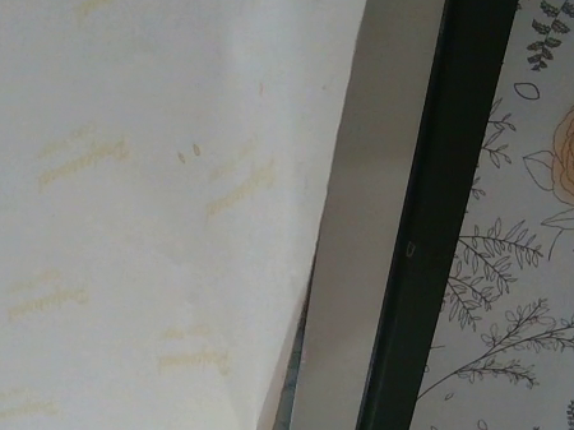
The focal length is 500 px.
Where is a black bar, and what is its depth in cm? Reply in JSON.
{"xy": [478, 12], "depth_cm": 13.5}
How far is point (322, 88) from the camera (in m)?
0.149
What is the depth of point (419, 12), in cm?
14.2
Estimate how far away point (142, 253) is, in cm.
16.8
